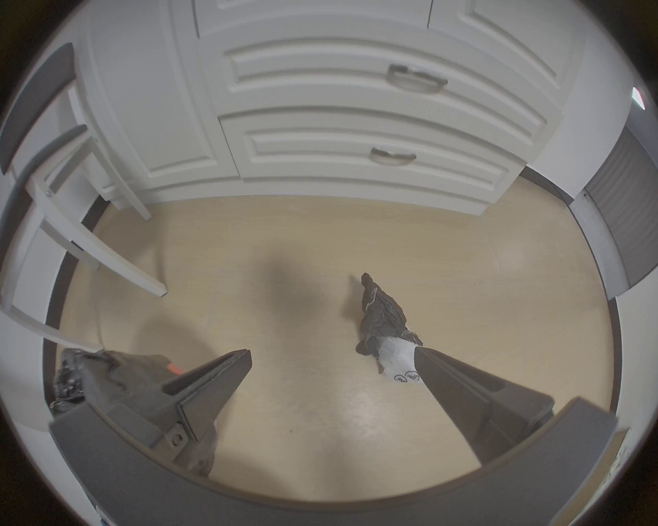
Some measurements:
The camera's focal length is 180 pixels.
I'd like the distance from the camera to the point at (347,370). In m, please. A rough figure will do. roughly 0.31 meters
How far back from the lens is the point at (471,241)? In m, please. A rough figure will do. roughly 0.47 meters
Distance of the point at (471,241) relative to the point at (376,254)? In m, please. A rough figure will do. roughly 0.34 meters
Tell me how far into the scene the point at (194,137) sits, measured from the camera. In m, please. A rough figure will do. roughly 0.32 meters
I need to know if the point at (218,303) is closer than 0.7 meters to the camera. yep
